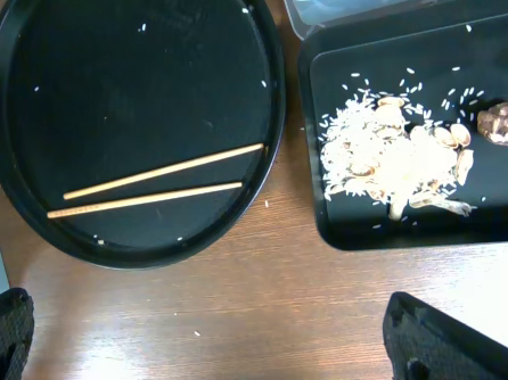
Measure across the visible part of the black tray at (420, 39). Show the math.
Actual size ≈ 19.9 cm
Opposite edges: (435, 5), (448, 244)
Apparent size = √((448 − 435)² + (244 − 5)²) = 239 px
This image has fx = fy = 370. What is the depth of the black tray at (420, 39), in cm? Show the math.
Distance = focal length × actual size ÷ apparent size = 370 × 19.9 ÷ 239 = 30.8 cm
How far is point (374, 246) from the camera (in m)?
0.316
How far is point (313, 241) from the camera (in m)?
0.357
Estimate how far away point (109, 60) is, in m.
0.408
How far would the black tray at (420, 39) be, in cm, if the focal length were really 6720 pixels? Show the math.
Distance = focal length × actual size ÷ apparent size = 6720 × 19.9 ÷ 239 = 559.5 cm
